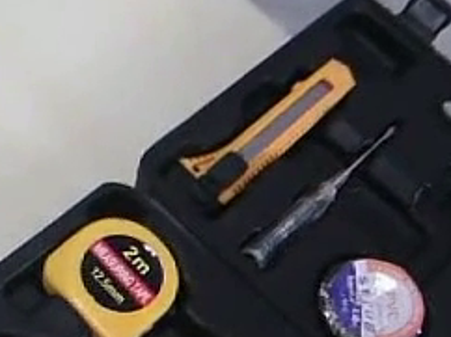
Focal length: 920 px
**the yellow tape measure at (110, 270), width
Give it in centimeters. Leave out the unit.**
5.5

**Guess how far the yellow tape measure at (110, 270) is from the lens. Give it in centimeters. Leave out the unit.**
44.1

